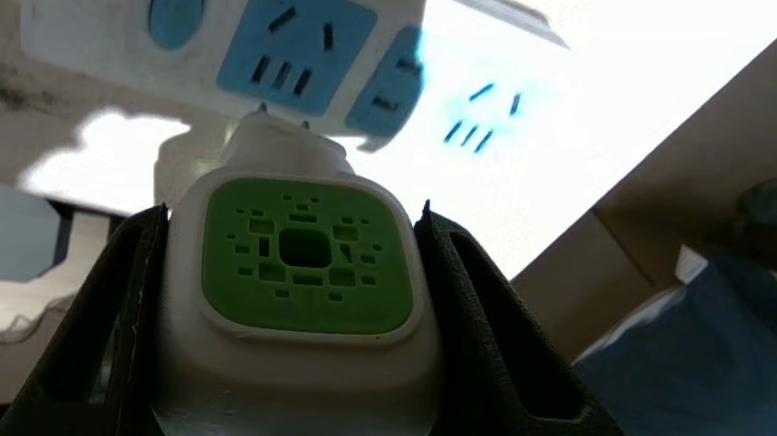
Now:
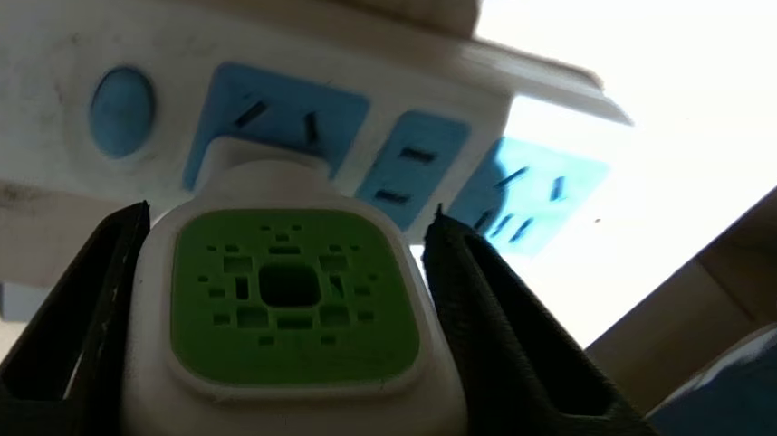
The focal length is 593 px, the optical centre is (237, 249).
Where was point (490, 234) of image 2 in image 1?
[460, 146]
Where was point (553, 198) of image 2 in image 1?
[511, 113]
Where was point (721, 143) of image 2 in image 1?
[640, 81]
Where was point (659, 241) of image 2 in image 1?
[589, 168]
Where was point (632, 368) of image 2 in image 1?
[550, 331]
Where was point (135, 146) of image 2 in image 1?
[183, 40]
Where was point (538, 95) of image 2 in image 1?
[508, 21]
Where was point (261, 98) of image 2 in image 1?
[292, 4]
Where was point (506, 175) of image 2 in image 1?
[477, 89]
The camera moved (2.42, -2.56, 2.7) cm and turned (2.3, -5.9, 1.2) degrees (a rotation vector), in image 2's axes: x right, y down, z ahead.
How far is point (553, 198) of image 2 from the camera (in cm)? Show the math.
In image 1: (511, 113)
Lens distortion: small
With the camera's turn undone = (511, 113) rotated by (-2.3, 5.9, -1.2) degrees = (583, 124)
Disparity in y = 124 − 198 = -74 px
Pixels from centre = 124 − 249 = -125 px
Depth = (focal length × move down − pixels from centre × move ahead) / disparity = (593 × (-2.56) − (-125) × 2.7) / (-74) = (-1518.08 − (-337.5)) / (-74) = -1180.58 / (-74) = 16.0 cm
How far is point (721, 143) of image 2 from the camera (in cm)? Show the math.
In image 1: (640, 81)
Lens distortion: too large to triangulate
Depth by eye ≈ 17.9 cm
